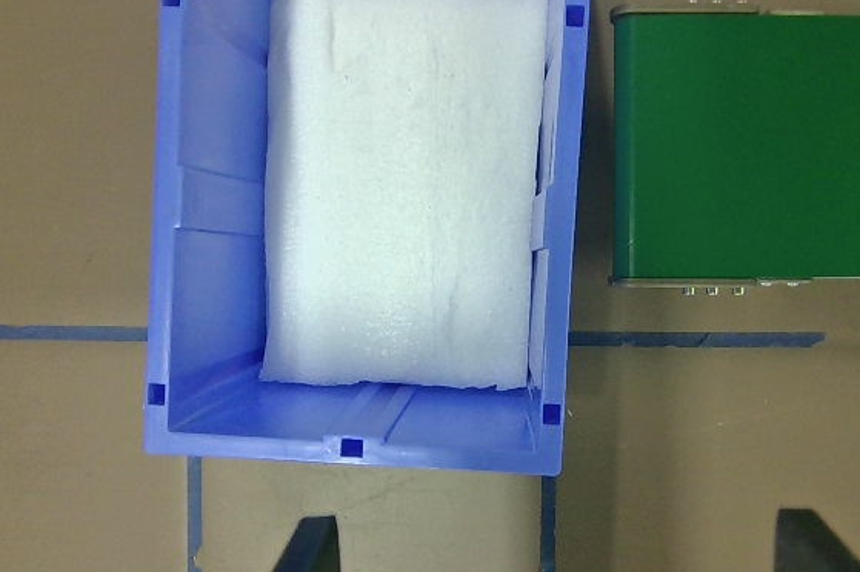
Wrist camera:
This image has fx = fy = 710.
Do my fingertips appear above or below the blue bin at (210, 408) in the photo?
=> Below.
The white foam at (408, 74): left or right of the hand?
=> Left.
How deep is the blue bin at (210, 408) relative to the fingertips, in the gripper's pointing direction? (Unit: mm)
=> 214 mm.
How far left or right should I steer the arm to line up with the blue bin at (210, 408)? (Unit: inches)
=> Left 6.5 in.
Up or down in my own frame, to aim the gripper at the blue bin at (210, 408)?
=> Down.
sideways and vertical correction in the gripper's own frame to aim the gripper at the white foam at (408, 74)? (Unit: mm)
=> Left 69 mm, up 150 mm.
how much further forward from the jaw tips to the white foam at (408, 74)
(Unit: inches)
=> 11.8 in.
